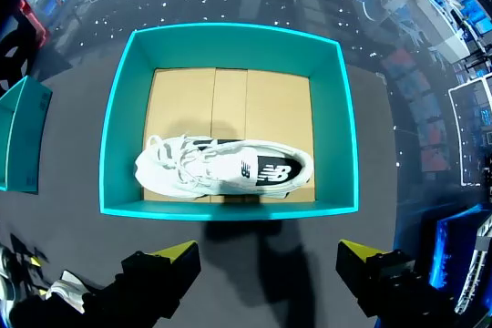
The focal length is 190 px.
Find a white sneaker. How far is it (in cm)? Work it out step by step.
Position in the image: (223, 167)
Endpoints: (224, 140), (224, 194)
Span in the image = 194 - 140 = 54 px
True span ≈ 7.7 cm
Depth = focal length · true span / span in the image = 190 · 7.7 / 54 = 27.1 cm
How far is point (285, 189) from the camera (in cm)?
28.0
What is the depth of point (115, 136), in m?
0.217
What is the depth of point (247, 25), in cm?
24.3
